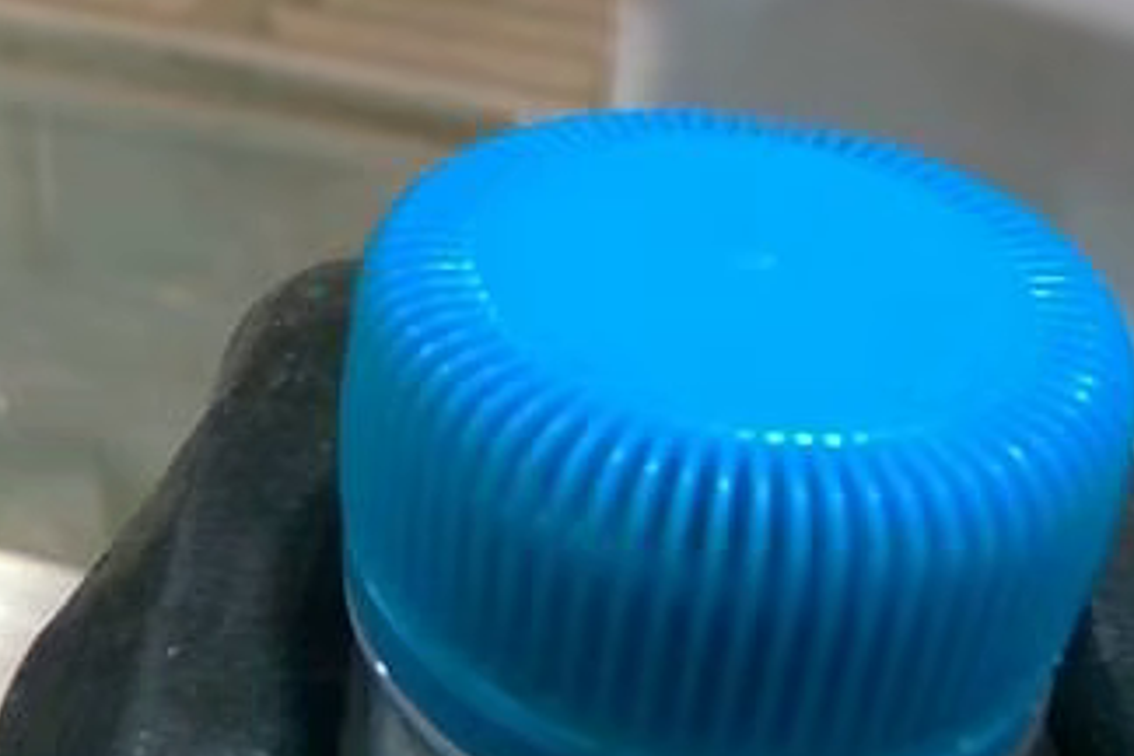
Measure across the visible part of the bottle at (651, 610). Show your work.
True size ≈ 3.1 cm
Endpoints: (351, 610), (1079, 610)
Size in the image = 1079 - 351 = 728 px
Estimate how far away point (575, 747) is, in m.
0.056
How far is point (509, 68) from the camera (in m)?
0.467
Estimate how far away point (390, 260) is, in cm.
6.3
